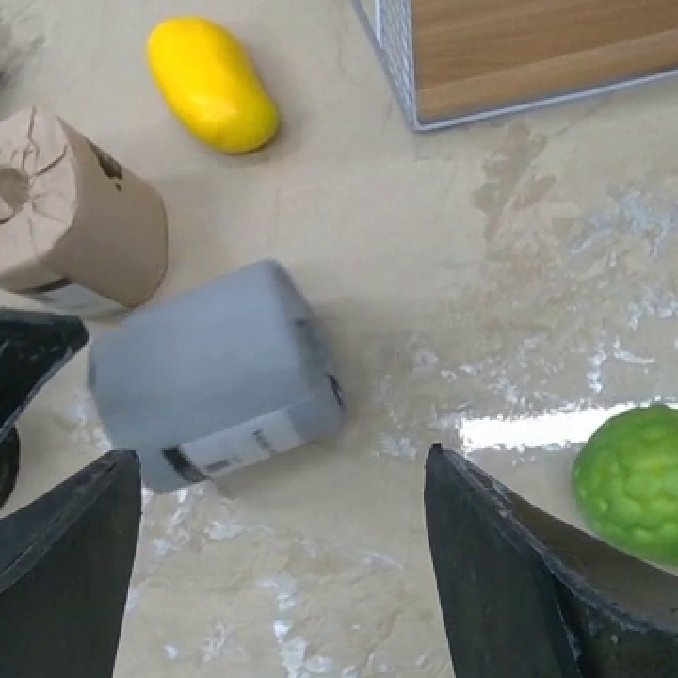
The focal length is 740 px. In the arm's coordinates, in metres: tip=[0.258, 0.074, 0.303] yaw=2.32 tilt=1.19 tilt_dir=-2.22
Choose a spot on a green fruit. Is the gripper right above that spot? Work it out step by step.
Green fruit: pixel (658, 473)
Spot straight below the gripper: (496, 537)
Gap right in the image ≈ 0.081 m
Gap up in the image ≈ 0.022 m
Image right, in the arm's axes = (cos(yaw), sin(yaw)) = (cos(2.32), sin(2.32)) = (-0.681, 0.732)
Image up, in the arm's axes = (-sin(yaw), cos(yaw)) = (-0.732, -0.681)
Move = gap right × image right + gap up × image up = 0.081 × (-0.681, 0.732) + 0.022 × (-0.732, -0.681) = (-0.071, 0.044) m
Target = tip + move = (0.258, 0.074) + (-0.071, 0.044) = (0.187, 0.118) m
Length of the move = √((-0.071)² + 0.044²) = 0.084 m
Lined up (within 0.02 m)? 0.084 ≥ 0.02, so no
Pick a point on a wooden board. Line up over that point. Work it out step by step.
Wooden board: pixel (541, 2)
Spot straight below the gripper: (496, 537)
Gap right in the image ≈ 0.055 m
Gap up in the image ≈ 0.315 m
Image right, in the arm's axes = (cos(yaw), sin(yaw)) = (cos(2.32), sin(2.32)) = (-0.681, 0.732)
Image up, in the arm's axes = (-sin(yaw), cos(yaw)) = (-0.732, -0.681)
Move = gap right × image right + gap up × image up = 0.055 × (-0.681, 0.732) + 0.315 × (-0.732, -0.681) = (-0.268, -0.174) m
Target = tip + move = (0.258, 0.074) + (-0.268, -0.174) = (-0.010, -0.100) m
Length of the move = √((-0.268)² + (-0.174)²) = 0.320 m
Lined up already (within 0.02 m)? 0.320 ≥ 0.02, so no
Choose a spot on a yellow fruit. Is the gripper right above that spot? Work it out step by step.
Yellow fruit: pixel (202, 68)
Spot straight below the gripper: (496, 537)
Gap right in the image ≈ -0.155 m
Gap up in the image ≈ 0.301 m
Image right, in the arm's axes = (cos(yaw), sin(yaw)) = (cos(2.32), sin(2.32)) = (-0.681, 0.732)
Image up, in the arm's axes = (-sin(yaw), cos(yaw)) = (-0.732, -0.681)
Move = gap right × image right + gap up × image up = -0.155 × (-0.681, 0.732) + 0.301 × (-0.732, -0.681) = (-0.115, -0.318) m
Target = tip + move = (0.258, 0.074) + (-0.115, -0.318) = (0.143, -0.244) m
Length of the move = √((-0.115)² + (-0.318)²) = 0.338 m
Lined up (within 0.02 m)? 0.338 ≥ 0.02, so no
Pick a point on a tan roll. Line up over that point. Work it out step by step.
Tan roll: pixel (48, 213)
Spot straight below the gripper: (496, 537)
Gap right in the image ≈ -0.222 m
Gap up in the image ≈ 0.183 m
Image right, in the arm's axes = (cos(yaw), sin(yaw)) = (cos(2.32), sin(2.32)) = (-0.681, 0.732)
Image up, in the arm's axes = (-sin(yaw), cos(yaw)) = (-0.732, -0.681)
Move = gap right × image right + gap up × image up = -0.222 × (-0.681, 0.732) + 0.183 × (-0.732, -0.681) = (0.017, -0.287) m
Target = tip + move = (0.258, 0.074) + (0.017, -0.287) = (0.275, -0.213) m
Length of the move = √(0.017² + (-0.287)²) = 0.288 m
Lined up already (within 0.02 m)? 0.288 ≥ 0.02, so no
